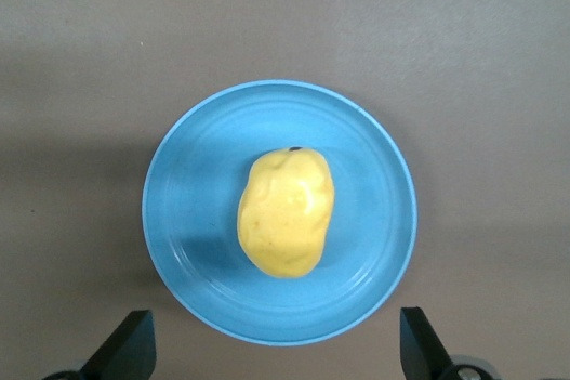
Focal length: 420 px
Suppose you drive the end effector forward by 90 mm. Would you still come up short of the blue plate near (206,156)? Return JSON. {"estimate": true}
Find the left/right offset of the blue plate near (206,156) relative to the tips of the gripper. In mm, please. Return JSON. Positive means right. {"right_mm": -61}
